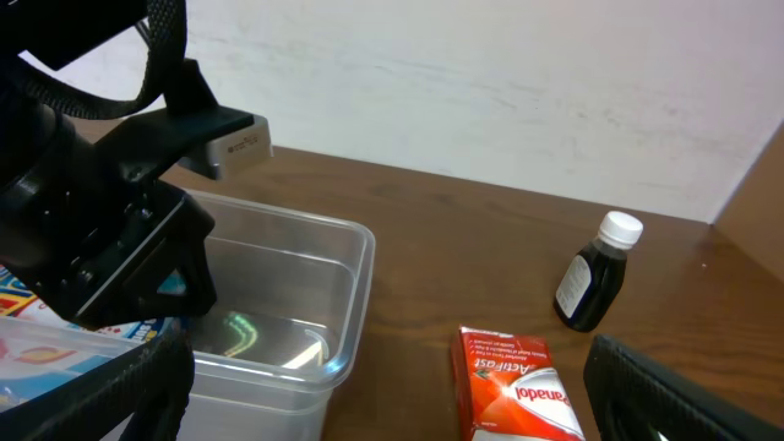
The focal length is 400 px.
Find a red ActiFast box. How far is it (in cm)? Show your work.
Position in the image: (512, 399)
Edge pixels: (456, 384), (561, 384)
Size in the image = 561 - 456 = 105 px
Real size ≈ 6.9 cm
Distance = focal length × real size / size in the image = 400 × 6.9 / 105 = 26.3 cm
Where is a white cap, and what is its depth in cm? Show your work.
Position in the image: (621, 227)
Edge pixels: (612, 245), (628, 214)
Size in the image = √((628 - 612)² + (245 - 214)²) = 35 px
Real size ≈ 2.9 cm
Distance = focal length × real size / size in the image = 400 × 2.9 / 35 = 33.1 cm
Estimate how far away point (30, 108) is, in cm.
14.5
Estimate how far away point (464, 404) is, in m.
0.255
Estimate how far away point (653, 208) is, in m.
0.637
